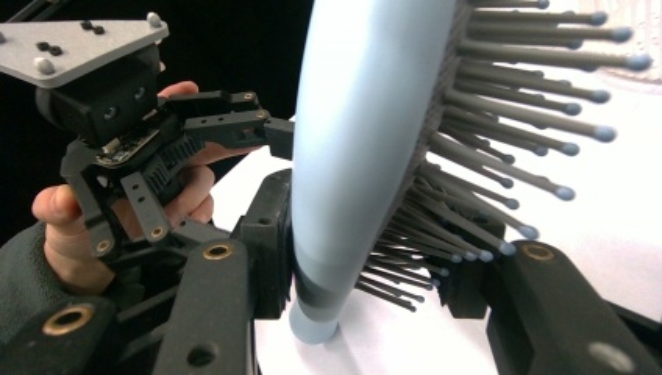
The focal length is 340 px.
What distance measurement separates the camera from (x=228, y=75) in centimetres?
104.1

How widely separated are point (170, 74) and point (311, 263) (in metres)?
1.05

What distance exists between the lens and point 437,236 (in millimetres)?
80

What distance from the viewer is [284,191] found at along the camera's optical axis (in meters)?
0.09

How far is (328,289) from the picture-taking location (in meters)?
0.09

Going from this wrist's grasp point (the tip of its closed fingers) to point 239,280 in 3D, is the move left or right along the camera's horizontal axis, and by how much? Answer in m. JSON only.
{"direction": "left", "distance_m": 0.026}

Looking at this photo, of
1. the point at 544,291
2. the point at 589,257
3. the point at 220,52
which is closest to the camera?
the point at 544,291

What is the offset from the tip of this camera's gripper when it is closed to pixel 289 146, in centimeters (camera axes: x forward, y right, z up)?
(8.2, -3.2, 3.0)

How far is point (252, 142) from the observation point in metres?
0.20

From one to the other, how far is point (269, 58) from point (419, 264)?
1091mm

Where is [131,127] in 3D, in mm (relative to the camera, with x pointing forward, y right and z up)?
(180, -106, 32)

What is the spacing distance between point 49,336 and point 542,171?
0.24 m

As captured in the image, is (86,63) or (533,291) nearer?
(533,291)

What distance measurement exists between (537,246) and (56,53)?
0.19 metres

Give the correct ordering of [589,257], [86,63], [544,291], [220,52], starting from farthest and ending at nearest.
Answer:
[220,52] → [589,257] → [86,63] → [544,291]

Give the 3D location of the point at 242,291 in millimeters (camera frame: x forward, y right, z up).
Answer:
(63, -16, -19)

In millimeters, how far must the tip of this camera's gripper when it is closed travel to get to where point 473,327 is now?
113

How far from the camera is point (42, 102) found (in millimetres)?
154

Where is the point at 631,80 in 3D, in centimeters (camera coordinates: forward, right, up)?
(22.1, 19.8, 7.0)

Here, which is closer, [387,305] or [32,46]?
[32,46]

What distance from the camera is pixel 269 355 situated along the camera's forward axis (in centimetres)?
23.3

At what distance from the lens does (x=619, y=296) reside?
15.1cm

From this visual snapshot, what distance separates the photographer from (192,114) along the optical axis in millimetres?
202

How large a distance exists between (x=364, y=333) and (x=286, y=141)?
0.12 meters

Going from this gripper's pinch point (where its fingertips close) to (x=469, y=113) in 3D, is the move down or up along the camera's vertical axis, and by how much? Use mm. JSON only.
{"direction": "up", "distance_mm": 21}

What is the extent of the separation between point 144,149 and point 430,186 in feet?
0.52

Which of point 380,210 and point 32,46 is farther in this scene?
point 32,46
